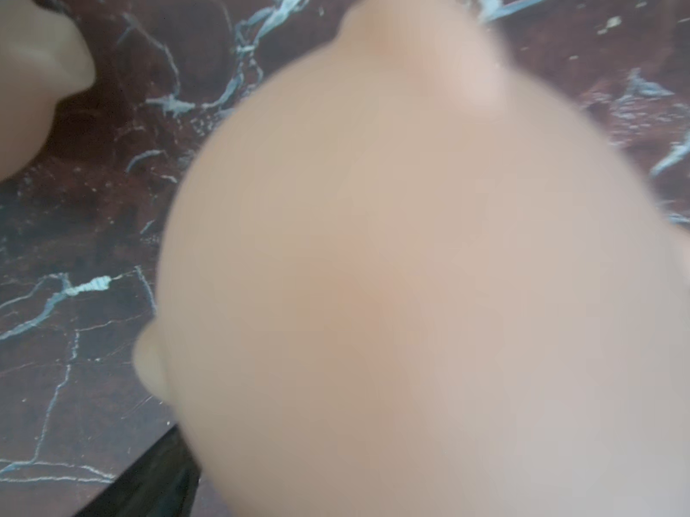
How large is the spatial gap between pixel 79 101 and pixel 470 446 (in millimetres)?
184

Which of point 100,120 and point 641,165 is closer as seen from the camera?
point 100,120

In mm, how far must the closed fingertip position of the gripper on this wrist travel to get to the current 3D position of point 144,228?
113

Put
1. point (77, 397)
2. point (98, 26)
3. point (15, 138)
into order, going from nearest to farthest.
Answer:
1. point (15, 138)
2. point (98, 26)
3. point (77, 397)

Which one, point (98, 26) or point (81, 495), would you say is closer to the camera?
point (98, 26)

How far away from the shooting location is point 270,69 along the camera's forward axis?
12.5cm

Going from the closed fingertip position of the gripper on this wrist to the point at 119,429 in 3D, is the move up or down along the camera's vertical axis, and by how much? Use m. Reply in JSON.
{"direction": "down", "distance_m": 0.029}

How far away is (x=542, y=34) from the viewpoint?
0.135 metres

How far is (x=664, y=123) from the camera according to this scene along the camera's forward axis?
148mm

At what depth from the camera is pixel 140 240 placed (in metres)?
0.129

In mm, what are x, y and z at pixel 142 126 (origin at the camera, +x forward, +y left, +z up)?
(123, 88, 53)

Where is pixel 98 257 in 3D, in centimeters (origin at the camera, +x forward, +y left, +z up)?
(12.8, 11.2, 0.0)

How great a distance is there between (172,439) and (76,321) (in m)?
0.096

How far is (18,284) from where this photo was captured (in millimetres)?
126

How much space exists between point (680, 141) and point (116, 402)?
1.003ft

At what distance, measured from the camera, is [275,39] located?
12.4 cm

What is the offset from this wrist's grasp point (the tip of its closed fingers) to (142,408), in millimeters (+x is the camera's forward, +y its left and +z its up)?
(45, 97, -19)

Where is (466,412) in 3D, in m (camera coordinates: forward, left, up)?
(0.075, -0.031, -0.037)

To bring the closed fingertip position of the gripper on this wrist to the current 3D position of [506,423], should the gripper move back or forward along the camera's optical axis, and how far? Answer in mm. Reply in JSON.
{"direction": "back", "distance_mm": 18}

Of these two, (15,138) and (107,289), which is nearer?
(15,138)

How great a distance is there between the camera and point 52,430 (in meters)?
0.137

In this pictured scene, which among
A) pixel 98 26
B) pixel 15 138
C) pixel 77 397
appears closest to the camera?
pixel 15 138

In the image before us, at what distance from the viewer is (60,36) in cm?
9.4

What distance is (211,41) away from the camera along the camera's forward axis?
0.397 feet

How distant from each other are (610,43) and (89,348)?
28.0cm
